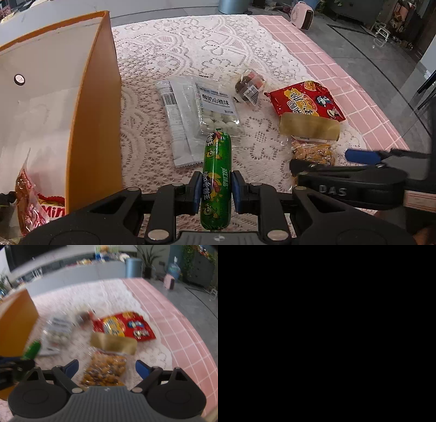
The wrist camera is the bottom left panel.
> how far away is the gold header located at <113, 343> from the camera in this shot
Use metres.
0.167 metres
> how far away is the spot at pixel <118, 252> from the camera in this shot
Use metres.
1.311 metres
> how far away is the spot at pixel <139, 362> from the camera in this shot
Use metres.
0.121 metres
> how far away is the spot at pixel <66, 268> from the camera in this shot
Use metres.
1.306 metres
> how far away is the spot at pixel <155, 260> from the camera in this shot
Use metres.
1.457 metres
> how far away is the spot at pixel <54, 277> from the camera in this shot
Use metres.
1.258 metres
